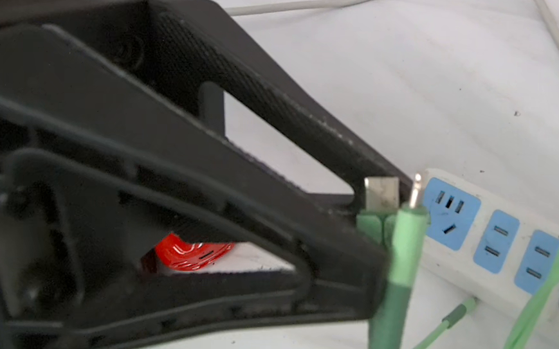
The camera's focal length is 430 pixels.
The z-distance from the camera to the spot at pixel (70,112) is 8.0 cm.
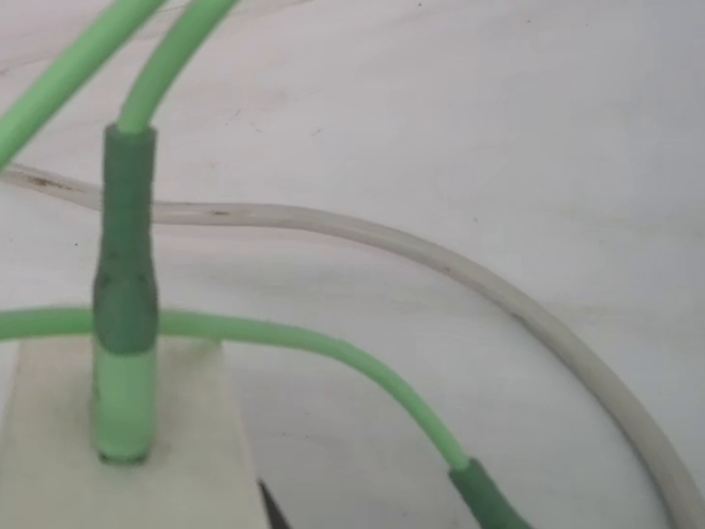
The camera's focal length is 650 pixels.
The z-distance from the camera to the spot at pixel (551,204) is 23.7 cm.
